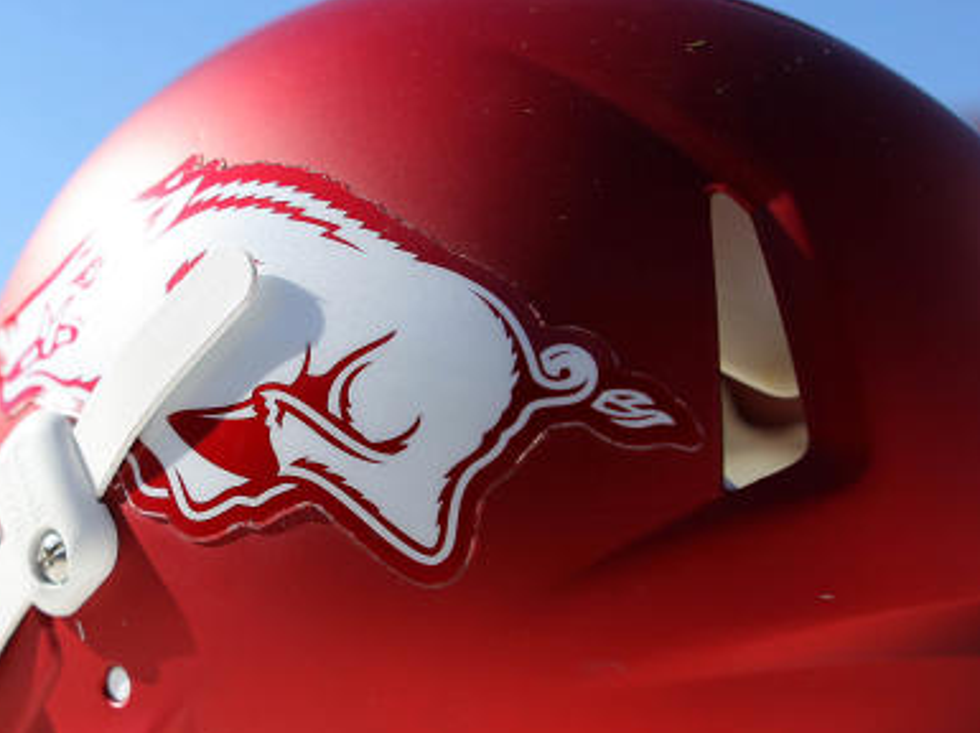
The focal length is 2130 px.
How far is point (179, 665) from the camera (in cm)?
44.3
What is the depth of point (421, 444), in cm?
42.8
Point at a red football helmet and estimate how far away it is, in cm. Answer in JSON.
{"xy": [505, 619], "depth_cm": 42.2}
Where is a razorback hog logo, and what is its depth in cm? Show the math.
Pixel: (319, 367)
Opposite edges: (24, 301), (696, 444)
Size in pixels = sqrt((696 - 24)^2 + (444 - 301)^2) = 687 px
Physical size: about 14.1 cm
Distance = focal length * physical size / size in pixels = 2130 * 14.1 / 687 = 43.7 cm
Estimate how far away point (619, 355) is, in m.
0.43
